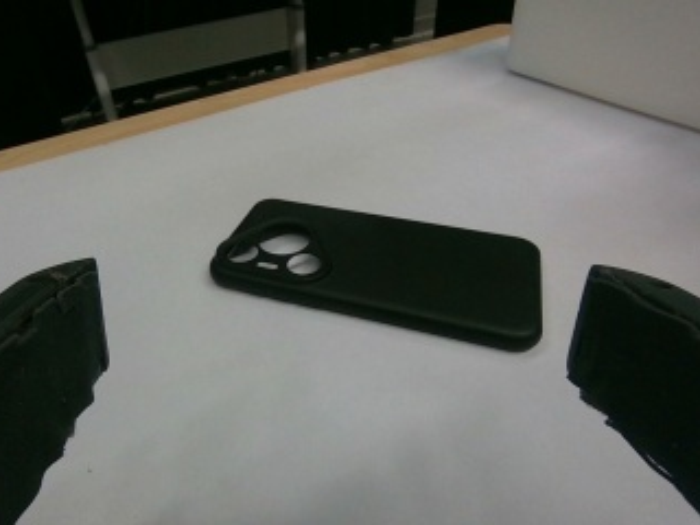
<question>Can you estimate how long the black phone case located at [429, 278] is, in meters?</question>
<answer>0.158 meters.</answer>
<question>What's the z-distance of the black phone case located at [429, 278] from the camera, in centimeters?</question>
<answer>23.5 centimeters.</answer>
